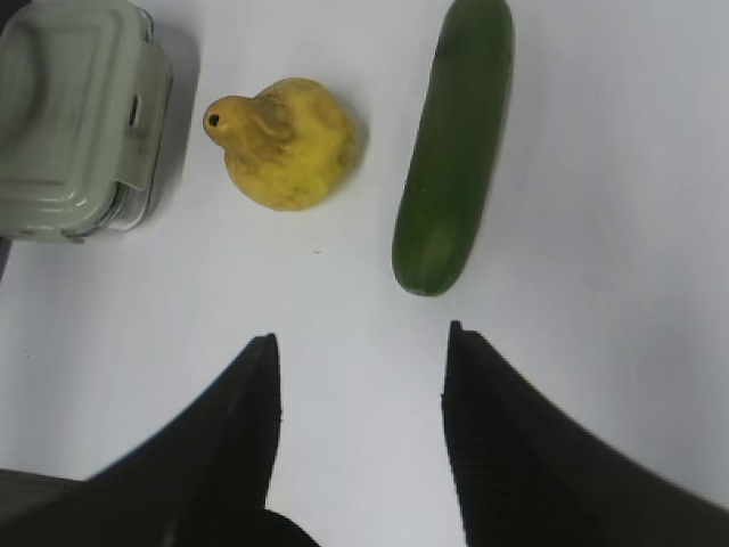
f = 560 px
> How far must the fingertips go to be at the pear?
183 millimeters.
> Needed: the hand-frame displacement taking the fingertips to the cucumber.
Right: 50 millimeters, up: 7 millimeters and forward: 183 millimeters.
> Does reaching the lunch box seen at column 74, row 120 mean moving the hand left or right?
Left.
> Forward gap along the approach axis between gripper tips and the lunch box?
222 millimeters.
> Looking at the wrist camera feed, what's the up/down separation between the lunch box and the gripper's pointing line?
Up: 10 millimeters.
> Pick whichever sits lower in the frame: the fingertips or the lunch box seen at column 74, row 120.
The fingertips.
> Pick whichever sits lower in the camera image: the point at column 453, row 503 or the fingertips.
The point at column 453, row 503.
